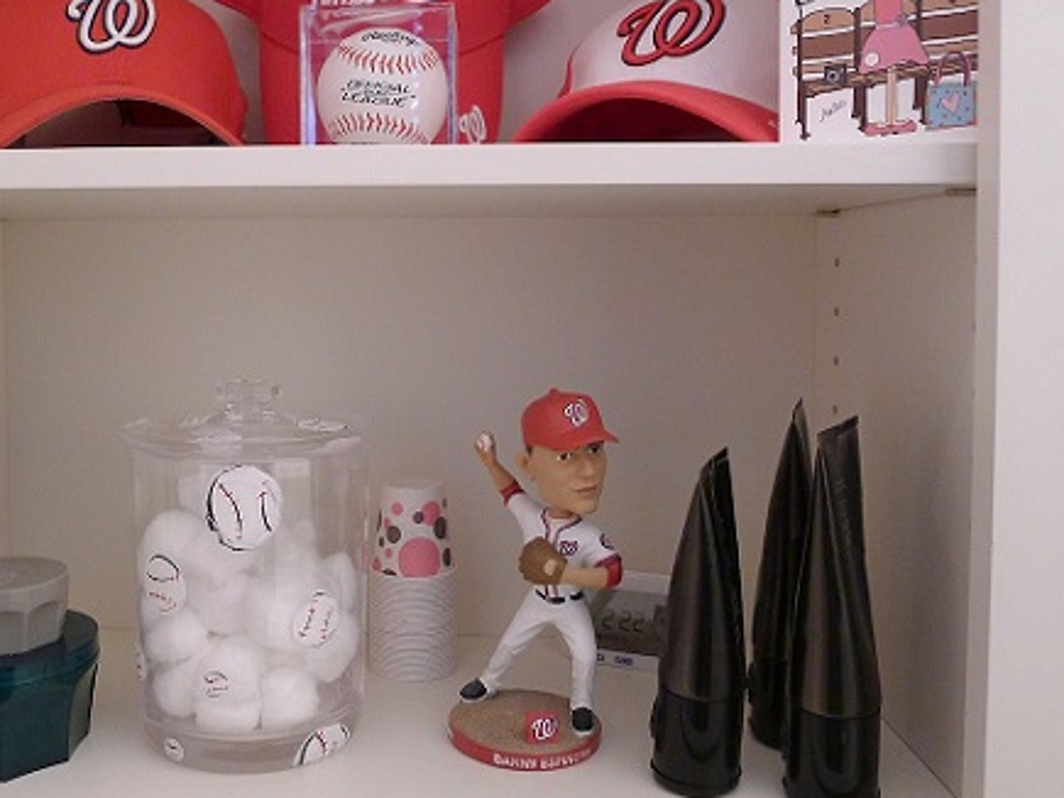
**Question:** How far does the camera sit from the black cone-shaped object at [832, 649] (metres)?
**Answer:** 0.948

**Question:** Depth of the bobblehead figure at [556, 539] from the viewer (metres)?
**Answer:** 1.068

